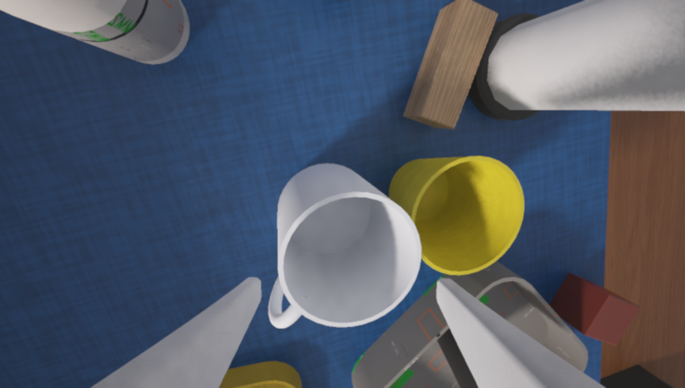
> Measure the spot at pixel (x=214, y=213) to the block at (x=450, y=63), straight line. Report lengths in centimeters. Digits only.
23.3
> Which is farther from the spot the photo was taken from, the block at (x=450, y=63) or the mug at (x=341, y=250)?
mug
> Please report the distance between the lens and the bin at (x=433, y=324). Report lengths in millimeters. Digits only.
305
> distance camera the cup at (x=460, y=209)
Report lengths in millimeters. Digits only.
295
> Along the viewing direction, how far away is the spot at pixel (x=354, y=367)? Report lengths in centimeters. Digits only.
34.6
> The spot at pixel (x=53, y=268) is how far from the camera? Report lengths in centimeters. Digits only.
26.2
